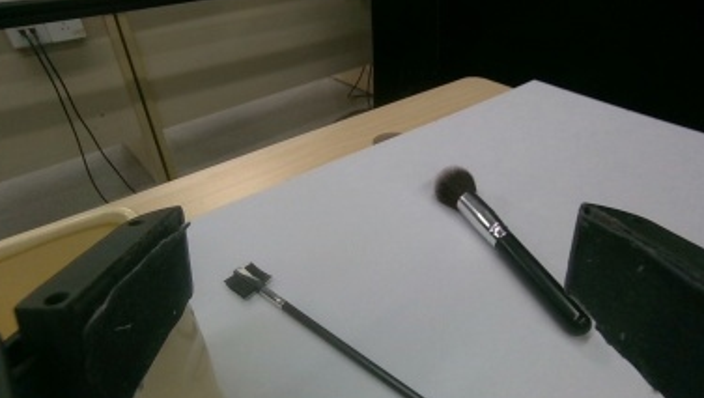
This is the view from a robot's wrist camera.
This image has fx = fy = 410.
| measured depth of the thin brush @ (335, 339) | 241 millimetres |
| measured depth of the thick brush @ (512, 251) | 284 millimetres |
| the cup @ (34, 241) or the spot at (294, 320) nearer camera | the cup @ (34, 241) |
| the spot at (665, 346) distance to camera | 69 millimetres |
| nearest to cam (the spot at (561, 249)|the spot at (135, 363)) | the spot at (135, 363) |
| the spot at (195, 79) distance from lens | 1366 millimetres |
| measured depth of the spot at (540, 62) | 1137 millimetres |
